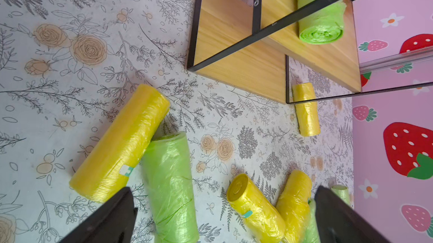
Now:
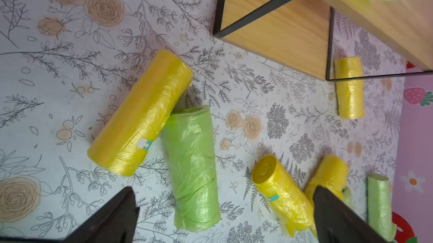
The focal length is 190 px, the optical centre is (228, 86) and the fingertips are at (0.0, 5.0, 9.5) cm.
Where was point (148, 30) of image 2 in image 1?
[128, 67]
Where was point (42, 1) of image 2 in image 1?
[30, 45]
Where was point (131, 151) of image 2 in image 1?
[114, 178]
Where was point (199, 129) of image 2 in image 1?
[177, 152]
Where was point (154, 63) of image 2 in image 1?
[135, 95]
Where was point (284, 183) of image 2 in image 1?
[256, 199]
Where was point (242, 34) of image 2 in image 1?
[212, 67]
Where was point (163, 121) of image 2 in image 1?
[143, 147]
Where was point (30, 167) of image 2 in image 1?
[7, 205]
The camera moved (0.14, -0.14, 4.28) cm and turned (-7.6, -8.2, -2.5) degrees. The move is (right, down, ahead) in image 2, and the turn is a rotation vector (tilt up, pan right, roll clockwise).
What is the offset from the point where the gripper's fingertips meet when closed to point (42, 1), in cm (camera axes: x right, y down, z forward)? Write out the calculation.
In image 1: (30, 45)
Lens distortion: small
Without the rotation = (30, 45) rotated by (7.6, 8.2, 2.5) degrees = (76, 17)
Parallax in x = 76 - 42 = 34 px
Pixels from centre = 76 - 228 = -152 px
Depth = (focal length * move right - pixels from centre * move ahead) / parallax = (190 * 0.14 - (-152) * 4.28) / 34 = (26.6 - (-650.56)) / 34 = 677.16 / 34 = 19.9 cm
Right of the camera ~ -19.5 cm
Down from the camera ~ -8.5 cm
Offset = (right, down, depth) - fingertips = (-19.5, -8.5, 19.9) - (0.0, 5.0, 9.5) = (-19.5, -13.5, 10.4) cm
Is that point where the fingertips would close? no
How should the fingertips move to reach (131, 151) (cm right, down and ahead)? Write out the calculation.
In image 1: (114, 178)
Lens distortion: small
Without the rotation = (114, 178) rotated by (7.6, 8.2, 2.5) degrees = (150, 140)
Parallax in x = 150 - 131 = 19 px
Pixels from centre = 150 - 228 = -78 px
Depth = (focal length * move right - pixels from centre * move ahead) / parallax = (190 * 0.14 - (-78) * 4.28) / 19 = (26.6 - (-333.84)) / 19 = 360.44 / 19 = 19.0 cm
Right of the camera ~ -9.7 cm
Down from the camera ~ 6.1 cm
Offset = (right, down, depth) - fingertips = (-9.7, 6.1, 19.0) - (0.0, 5.0, 9.5) = (-9.7, 1.1, 9.5) cm
Is that point where the fingertips would close? no
